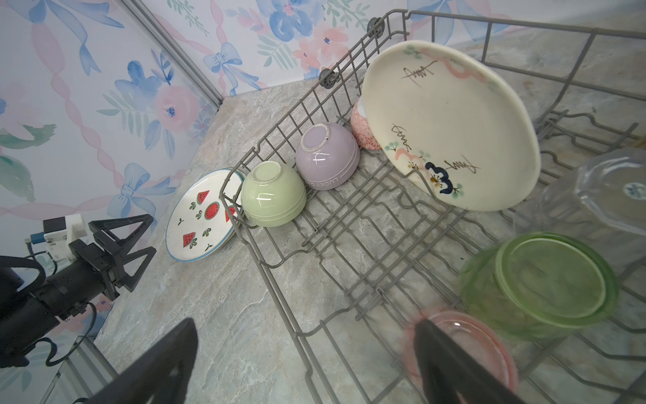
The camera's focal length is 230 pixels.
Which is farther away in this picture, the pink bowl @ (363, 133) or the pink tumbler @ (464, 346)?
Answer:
The pink bowl.
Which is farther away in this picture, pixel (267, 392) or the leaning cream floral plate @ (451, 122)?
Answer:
Pixel (267, 392).
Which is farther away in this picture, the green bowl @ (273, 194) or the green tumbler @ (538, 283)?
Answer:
The green bowl.
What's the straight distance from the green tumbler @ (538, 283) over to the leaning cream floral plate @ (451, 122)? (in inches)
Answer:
5.8 in.
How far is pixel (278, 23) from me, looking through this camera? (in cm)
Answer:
51.5 cm.
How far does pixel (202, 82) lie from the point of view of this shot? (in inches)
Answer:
29.1 in.
